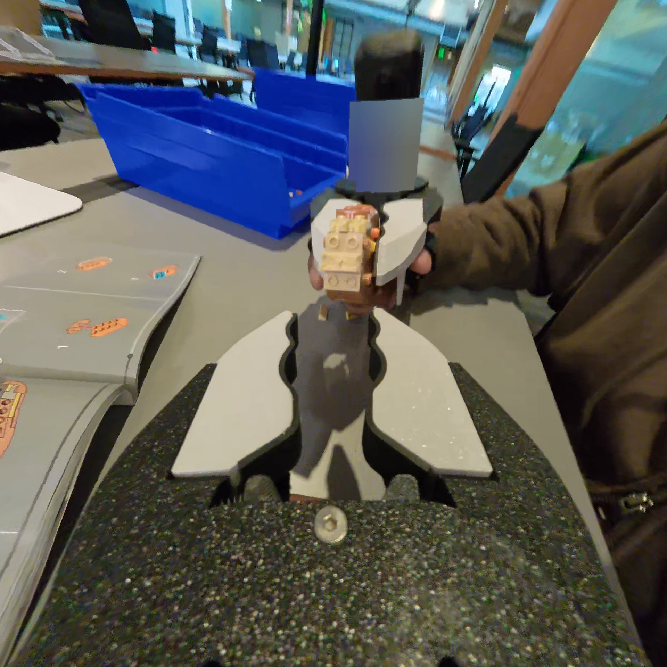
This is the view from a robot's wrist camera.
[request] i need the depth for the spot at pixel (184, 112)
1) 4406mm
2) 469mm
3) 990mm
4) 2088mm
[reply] 2)
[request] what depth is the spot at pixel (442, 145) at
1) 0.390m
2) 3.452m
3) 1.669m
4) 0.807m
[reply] 3)
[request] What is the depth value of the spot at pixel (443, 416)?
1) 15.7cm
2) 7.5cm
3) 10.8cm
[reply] 2)
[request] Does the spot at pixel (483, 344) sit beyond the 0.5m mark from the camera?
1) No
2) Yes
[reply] 1)
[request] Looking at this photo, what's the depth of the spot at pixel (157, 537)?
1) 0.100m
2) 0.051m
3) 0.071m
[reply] 2)
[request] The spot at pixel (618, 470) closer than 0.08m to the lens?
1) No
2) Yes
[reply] 1)
